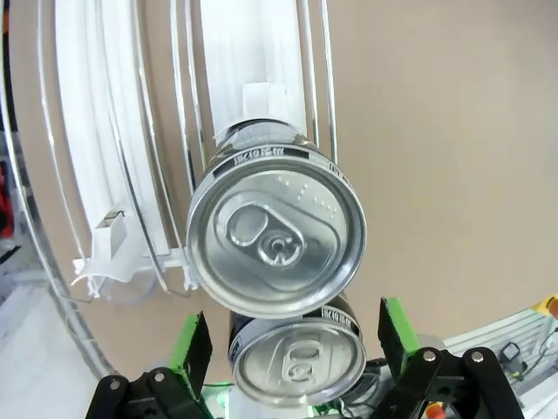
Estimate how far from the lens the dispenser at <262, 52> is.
It's roughly 19.4 cm from the lens.

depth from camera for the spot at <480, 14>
19.4 cm from the camera.

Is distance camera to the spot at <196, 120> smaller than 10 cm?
No

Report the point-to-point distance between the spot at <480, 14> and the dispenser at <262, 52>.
Somewhere around 19.9 cm.

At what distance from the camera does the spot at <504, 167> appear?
It's roughly 25.6 cm from the lens.

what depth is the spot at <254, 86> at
It's roughly 20.2 cm from the lens.

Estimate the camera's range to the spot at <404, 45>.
20.5 cm.

